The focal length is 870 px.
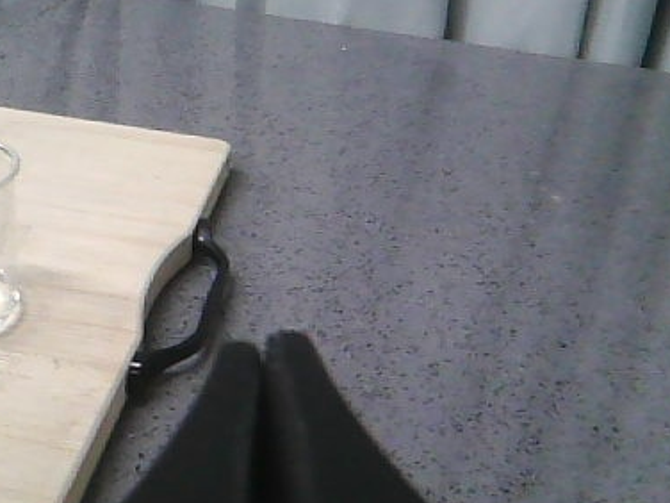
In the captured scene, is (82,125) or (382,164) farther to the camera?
(382,164)

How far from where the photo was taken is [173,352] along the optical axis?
1.069 ft

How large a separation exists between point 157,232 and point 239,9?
446 mm

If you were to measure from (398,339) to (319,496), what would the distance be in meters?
0.293

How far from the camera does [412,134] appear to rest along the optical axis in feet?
1.845

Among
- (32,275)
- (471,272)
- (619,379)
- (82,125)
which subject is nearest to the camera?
(32,275)

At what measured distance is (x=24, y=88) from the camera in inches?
21.52

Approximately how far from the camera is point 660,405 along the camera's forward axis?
35.9 cm

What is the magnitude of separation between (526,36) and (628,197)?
26.5 cm

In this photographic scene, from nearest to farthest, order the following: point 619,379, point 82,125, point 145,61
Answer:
point 619,379, point 82,125, point 145,61

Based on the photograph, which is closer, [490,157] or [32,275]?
[32,275]

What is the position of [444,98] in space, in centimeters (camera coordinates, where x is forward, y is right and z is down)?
(62.3, 7.8, -10.9)

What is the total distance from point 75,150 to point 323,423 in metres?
0.380

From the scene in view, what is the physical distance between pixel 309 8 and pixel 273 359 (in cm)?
69.8

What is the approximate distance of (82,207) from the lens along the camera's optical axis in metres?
0.394

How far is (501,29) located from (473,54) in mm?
45

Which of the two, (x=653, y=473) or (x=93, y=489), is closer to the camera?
(x=93, y=489)

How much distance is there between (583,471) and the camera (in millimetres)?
322

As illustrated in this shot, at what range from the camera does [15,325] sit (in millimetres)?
317

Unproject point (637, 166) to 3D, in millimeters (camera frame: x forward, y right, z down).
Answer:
(560, 188, -54)

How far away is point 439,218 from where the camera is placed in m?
0.467

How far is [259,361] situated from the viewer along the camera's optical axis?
0.352 ft

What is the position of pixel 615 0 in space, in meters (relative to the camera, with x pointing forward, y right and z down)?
(0.714, 0.228, -0.204)
